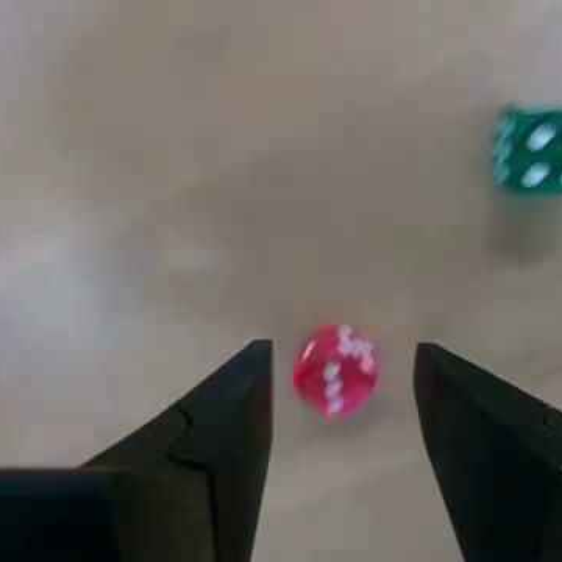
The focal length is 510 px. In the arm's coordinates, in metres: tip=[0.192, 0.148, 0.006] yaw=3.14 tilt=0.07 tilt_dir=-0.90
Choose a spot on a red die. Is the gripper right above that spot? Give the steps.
Red die: pixel (334, 370)
Where the gripper would land: (343, 372)
Gap right in the image ≈ -0.002 m
Gap up in the image ≈ 0.004 m
Image right, in the arm's axes = (cos(yaw), sin(yaw)) = (cos(3.14), sin(3.14)) = (-1.000, 0.002)
Image up, in the arm's axes = (-sin(yaw), cos(yaw)) = (-0.002, -1.000)
Move = gap right · image right + gap up · image up = -0.002 · (-1.000, 0.002) + 0.004 · (-0.002, -1.000) = (0.002, -0.004) m
Goal = tip + move = (0.192, 0.148) + (0.002, -0.004) = (0.194, 0.144) m
Distance to move = √(0.002² + (-0.004)²) = 0.004 m
Lined up (within 0.02 m)? 0.004 < 0.02, so yes
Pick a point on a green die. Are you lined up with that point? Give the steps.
Green die: pixel (545, 149)
Where the gripper would land: (343, 372)
Gap right in the image ≈ 0.031 m
Gap up in the image ≈ 0.047 m
Image right, in the arm's axes = (cos(yaw), sin(yaw)) = (cos(3.14), sin(3.14)) = (-1.000, 0.002)
Image up, in the arm's axes = (-sin(yaw), cos(yaw)) = (-0.002, -1.000)
Move = gap right · image right + gap up · image up = 0.031 · (-1.000, 0.002) + 0.047 · (-0.002, -1.000) = (-0.031, -0.047) m
Goal = tip + move = (0.192, 0.148) + (-0.031, -0.047) = (0.161, 0.101) m
Distance to move = √((-0.031)² + (-0.047)²) = 0.056 m
Lined up (within 0.02 m)? 0.056 ≥ 0.02, so no
